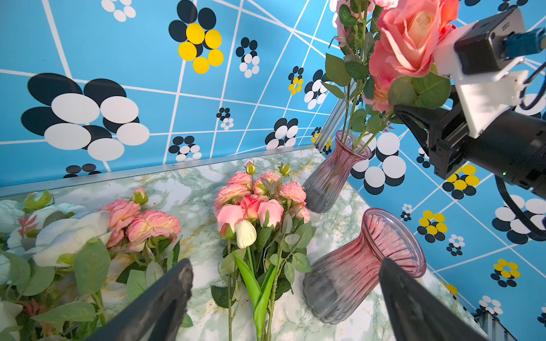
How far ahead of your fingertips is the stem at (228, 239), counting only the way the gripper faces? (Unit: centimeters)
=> 19.6 cm.
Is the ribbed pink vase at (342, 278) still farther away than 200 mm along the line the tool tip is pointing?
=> No.
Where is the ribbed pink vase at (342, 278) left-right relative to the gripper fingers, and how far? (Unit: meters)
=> Right 0.102 m.
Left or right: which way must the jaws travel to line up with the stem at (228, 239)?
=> Left.
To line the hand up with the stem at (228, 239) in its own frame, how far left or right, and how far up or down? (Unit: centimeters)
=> Left 10.1 cm and down 20.0 cm.
